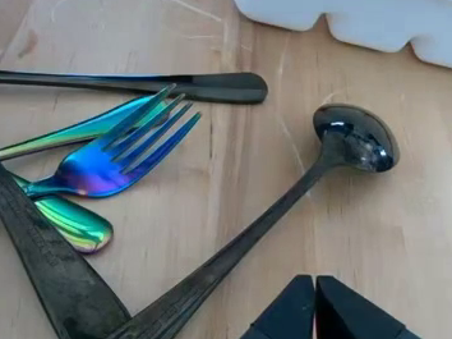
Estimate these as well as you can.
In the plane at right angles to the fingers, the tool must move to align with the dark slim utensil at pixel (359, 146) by 3.1 centimetres to the right and 2.6 centimetres up.
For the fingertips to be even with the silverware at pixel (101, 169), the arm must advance 4.6 centimetres.
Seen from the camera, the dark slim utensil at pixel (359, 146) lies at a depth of 18.1 centimetres.
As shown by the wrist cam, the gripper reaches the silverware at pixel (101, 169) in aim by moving up.
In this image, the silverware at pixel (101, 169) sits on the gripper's left.
